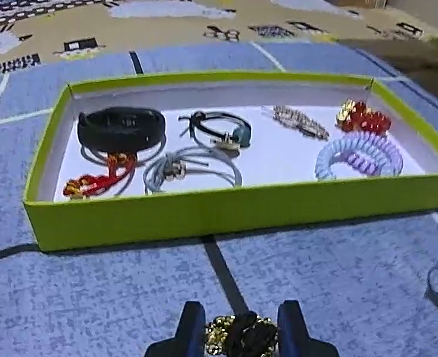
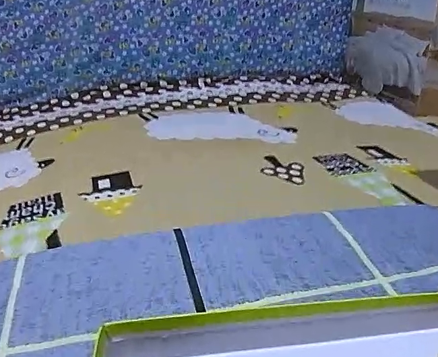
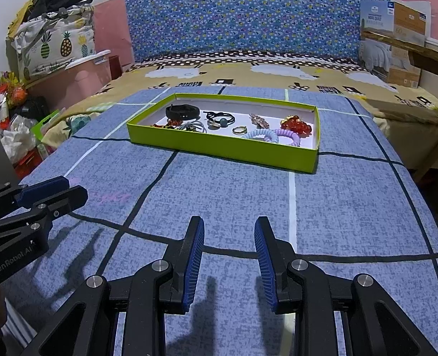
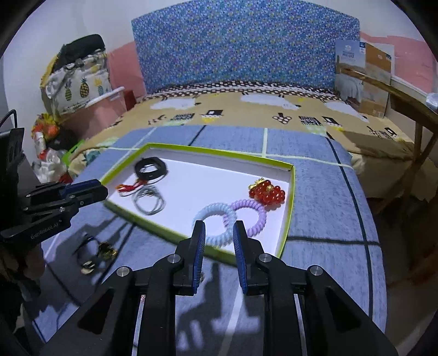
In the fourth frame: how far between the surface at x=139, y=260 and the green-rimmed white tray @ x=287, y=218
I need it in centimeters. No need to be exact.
They're about 18 centimeters apart.
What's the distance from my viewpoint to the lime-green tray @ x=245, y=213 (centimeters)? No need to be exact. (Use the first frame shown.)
That's 19 centimeters.
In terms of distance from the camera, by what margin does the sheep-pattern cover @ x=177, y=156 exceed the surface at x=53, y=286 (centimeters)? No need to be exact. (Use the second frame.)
Around 47 centimeters deeper.
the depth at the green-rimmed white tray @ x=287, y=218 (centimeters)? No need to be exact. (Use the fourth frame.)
Roughly 17 centimeters from the viewpoint.
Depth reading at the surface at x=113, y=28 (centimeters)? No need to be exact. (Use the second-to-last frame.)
The surface at x=113, y=28 sits about 125 centimeters away.
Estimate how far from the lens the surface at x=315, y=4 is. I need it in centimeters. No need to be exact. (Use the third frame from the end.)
I'd estimate 139 centimeters.
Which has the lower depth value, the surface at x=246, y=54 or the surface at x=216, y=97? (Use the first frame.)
The surface at x=216, y=97, it seems.
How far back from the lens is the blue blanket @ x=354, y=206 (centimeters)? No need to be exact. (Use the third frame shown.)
It's roughly 20 centimeters from the lens.
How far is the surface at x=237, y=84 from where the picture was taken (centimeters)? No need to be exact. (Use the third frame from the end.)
It's roughly 135 centimeters from the lens.
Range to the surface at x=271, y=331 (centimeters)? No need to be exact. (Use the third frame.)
12 centimeters.
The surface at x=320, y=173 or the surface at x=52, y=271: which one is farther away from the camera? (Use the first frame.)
The farther one is the surface at x=320, y=173.
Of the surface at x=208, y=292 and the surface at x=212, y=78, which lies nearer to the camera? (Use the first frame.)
The closer one is the surface at x=208, y=292.
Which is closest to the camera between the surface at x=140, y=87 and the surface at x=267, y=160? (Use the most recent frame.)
The surface at x=267, y=160, by the look of it.
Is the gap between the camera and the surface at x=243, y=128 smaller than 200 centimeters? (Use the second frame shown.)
Yes.
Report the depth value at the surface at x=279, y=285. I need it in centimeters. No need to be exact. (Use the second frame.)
Close to 32 centimeters.
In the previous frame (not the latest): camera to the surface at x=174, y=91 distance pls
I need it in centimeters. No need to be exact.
53 centimeters from the camera.
